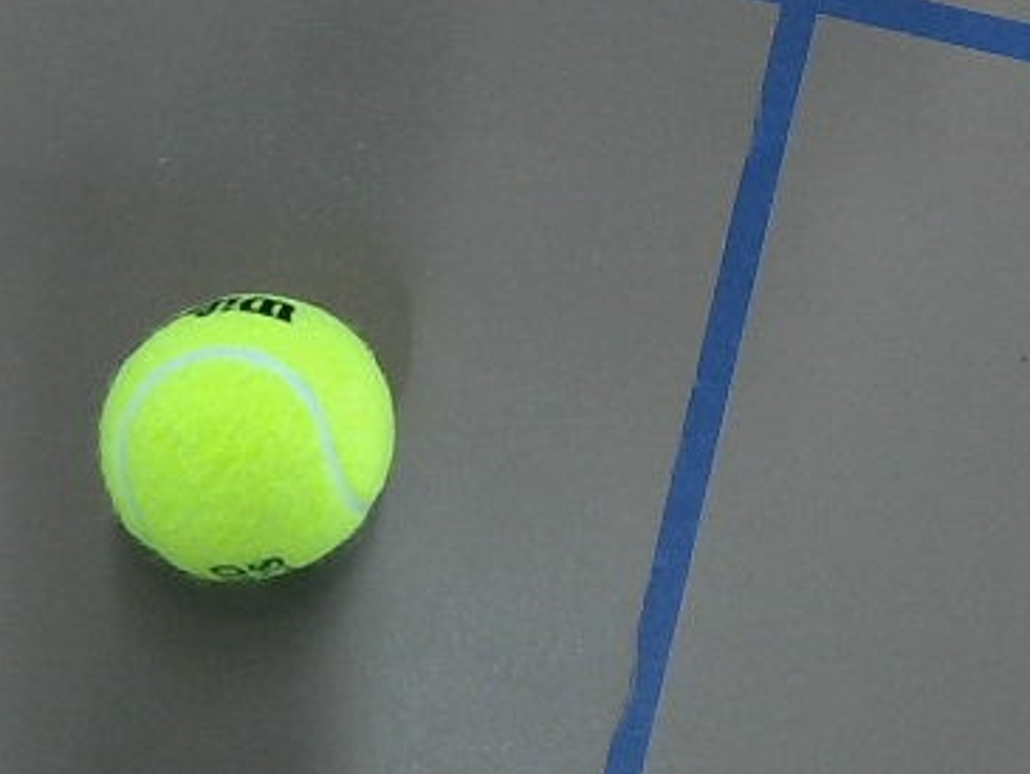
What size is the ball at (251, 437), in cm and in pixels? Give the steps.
Physical size ≈ 6.7 cm
Edge pixels: (100, 437), (393, 437)
Size in pixels = 393 − 100 = 293 px
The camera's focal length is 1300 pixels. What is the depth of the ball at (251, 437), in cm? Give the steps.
Depth = focal length × physical size ÷ size in pixels = 1300 × 6.7 ÷ 293 = 29.7 cm
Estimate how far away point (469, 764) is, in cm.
35.5
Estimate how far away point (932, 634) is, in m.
0.358
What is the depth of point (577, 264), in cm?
35.4
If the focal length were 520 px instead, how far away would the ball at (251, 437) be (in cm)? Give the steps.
Depth = focal length × physical size ÷ size in pixels = 520 × 6.7 ÷ 293 = 11.9 cm
